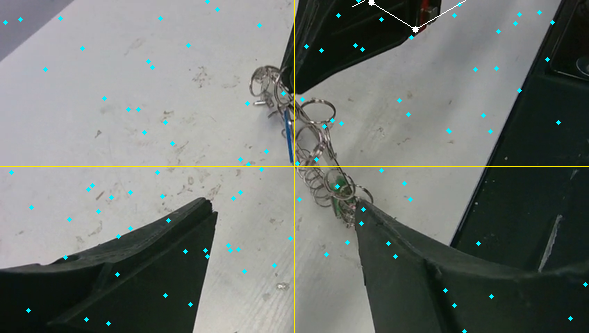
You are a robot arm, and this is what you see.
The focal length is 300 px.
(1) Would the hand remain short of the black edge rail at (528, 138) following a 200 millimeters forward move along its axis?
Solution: no
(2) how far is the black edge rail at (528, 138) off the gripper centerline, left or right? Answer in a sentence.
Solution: With respect to the gripper tips, the lateral displacement of the black edge rail at (528, 138) is 236 millimeters right.
